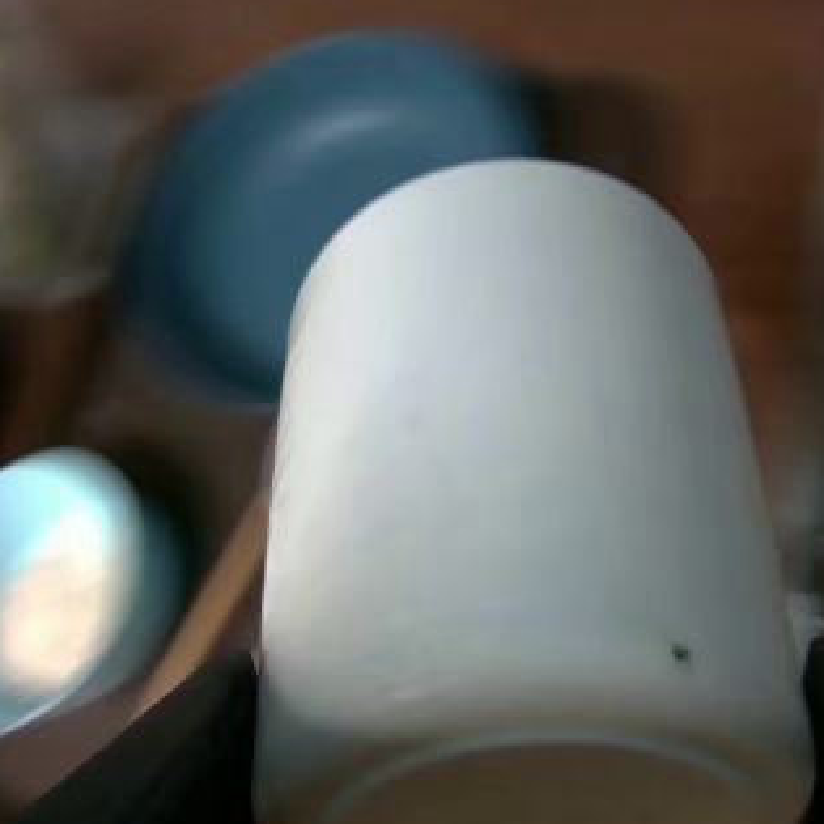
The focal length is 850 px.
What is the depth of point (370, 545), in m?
0.083
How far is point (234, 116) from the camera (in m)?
0.436
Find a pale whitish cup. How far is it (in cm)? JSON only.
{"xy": [534, 712], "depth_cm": 7.3}
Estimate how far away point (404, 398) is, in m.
0.091
